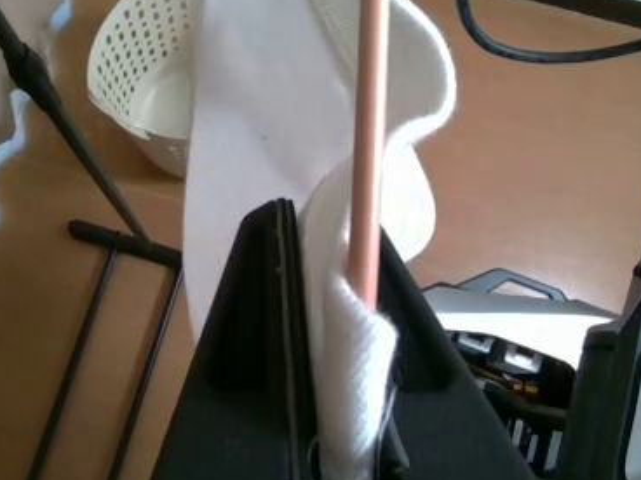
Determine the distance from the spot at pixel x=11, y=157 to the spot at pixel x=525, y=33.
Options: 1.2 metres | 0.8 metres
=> 1.2 metres
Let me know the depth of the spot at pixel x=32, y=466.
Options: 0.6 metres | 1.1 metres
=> 1.1 metres
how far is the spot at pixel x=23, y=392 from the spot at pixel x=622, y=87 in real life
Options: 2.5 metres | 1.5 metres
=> 1.5 metres
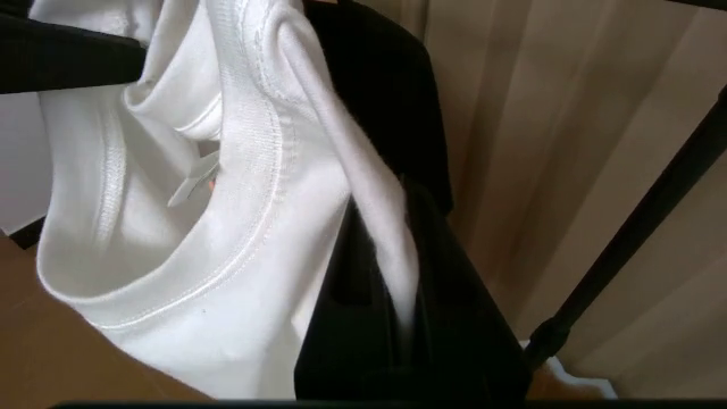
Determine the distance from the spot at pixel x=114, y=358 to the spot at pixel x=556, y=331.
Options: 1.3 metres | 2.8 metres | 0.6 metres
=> 1.3 metres
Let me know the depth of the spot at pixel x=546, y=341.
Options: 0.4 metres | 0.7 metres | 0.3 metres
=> 0.4 metres
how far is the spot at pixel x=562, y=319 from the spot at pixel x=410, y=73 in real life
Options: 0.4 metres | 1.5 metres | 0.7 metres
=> 0.4 metres
